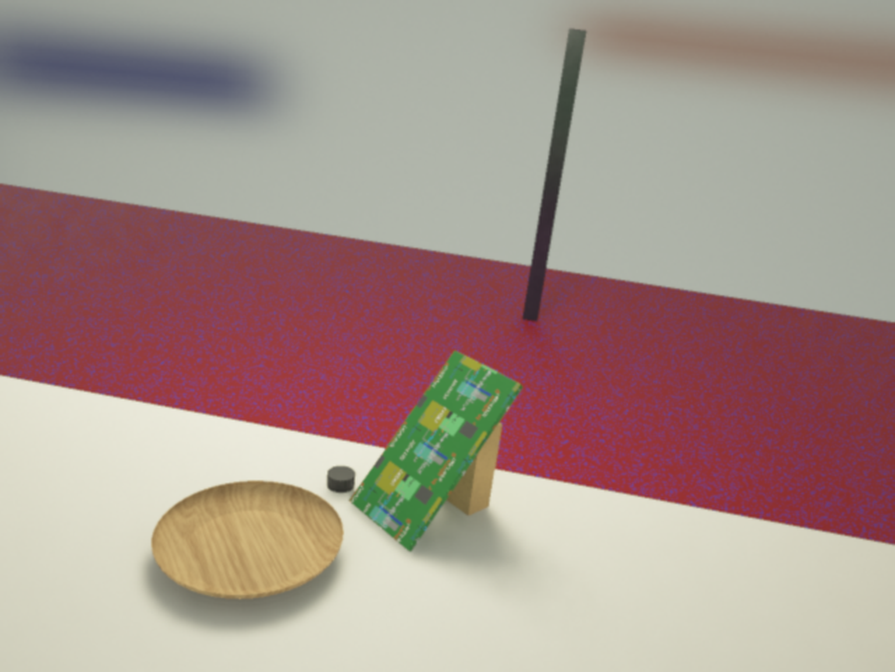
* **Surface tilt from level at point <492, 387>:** 49°
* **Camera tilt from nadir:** 69°
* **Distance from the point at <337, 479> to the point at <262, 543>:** 15.2 centimetres
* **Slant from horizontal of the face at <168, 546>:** 27°
